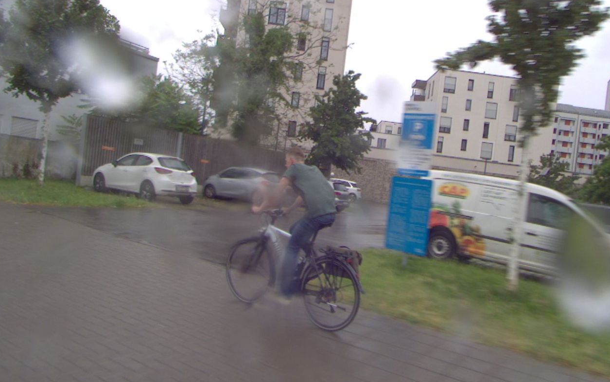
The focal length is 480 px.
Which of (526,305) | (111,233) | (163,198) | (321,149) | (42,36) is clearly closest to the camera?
(526,305)

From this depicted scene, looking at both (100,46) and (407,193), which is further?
(100,46)

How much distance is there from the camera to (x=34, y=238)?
7.92 m

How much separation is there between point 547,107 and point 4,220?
31.1 feet

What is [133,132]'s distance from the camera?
61.7 ft

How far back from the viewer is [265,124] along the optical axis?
2648 centimetres

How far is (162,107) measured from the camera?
819 inches

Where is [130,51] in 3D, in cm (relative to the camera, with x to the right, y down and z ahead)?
(-869, -675, 2455)

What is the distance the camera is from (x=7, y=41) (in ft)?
42.9

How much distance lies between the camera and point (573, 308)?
622 centimetres

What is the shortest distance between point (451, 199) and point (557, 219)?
196 centimetres

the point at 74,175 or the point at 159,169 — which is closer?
the point at 159,169

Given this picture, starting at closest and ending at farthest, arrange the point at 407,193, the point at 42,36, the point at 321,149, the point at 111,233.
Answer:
the point at 407,193 < the point at 111,233 < the point at 42,36 < the point at 321,149

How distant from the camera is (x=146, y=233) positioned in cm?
935

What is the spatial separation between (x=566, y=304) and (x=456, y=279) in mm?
1708

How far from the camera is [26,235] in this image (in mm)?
7930

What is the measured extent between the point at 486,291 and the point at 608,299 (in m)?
2.36

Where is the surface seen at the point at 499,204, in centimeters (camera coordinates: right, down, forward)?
(371, 23, 893)

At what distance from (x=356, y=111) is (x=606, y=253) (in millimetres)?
18897

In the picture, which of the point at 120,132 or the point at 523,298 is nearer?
the point at 523,298

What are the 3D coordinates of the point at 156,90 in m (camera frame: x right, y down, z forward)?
(-6.31, -4.14, 20.89)

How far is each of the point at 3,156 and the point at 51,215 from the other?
818 centimetres

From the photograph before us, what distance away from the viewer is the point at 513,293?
6.44 m
